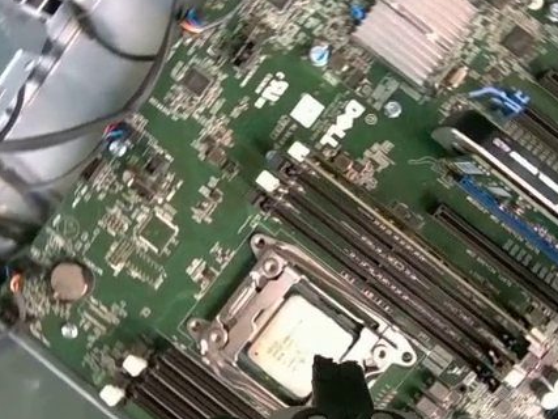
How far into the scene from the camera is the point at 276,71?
0.862ft

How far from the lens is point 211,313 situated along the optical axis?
27.9 centimetres

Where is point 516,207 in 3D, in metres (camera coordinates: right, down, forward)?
(0.116, -0.001, 0.246)

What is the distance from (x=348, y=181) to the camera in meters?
0.262

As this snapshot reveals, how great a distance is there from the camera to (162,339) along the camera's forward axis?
11.13 inches

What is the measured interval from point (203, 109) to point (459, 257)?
0.151 m

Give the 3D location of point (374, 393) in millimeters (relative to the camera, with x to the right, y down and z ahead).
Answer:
(50, 96, 270)

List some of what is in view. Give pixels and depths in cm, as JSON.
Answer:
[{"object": "green motherboard", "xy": [221, 140], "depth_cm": 27.0}, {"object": "finned heatsink", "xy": [414, 16], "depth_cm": 24.1}, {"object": "cpu", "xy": [299, 345], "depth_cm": 26.5}]

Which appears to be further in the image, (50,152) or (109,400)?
(50,152)

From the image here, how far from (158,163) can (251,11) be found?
0.090 metres

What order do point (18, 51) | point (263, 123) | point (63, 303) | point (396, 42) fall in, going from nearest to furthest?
point (18, 51), point (396, 42), point (263, 123), point (63, 303)

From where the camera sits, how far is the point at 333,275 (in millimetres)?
266

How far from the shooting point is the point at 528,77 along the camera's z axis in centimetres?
24.6

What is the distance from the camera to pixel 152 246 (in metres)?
0.280

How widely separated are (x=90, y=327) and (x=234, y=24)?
180 mm

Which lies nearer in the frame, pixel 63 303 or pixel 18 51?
pixel 18 51

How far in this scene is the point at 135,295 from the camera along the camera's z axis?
284 mm
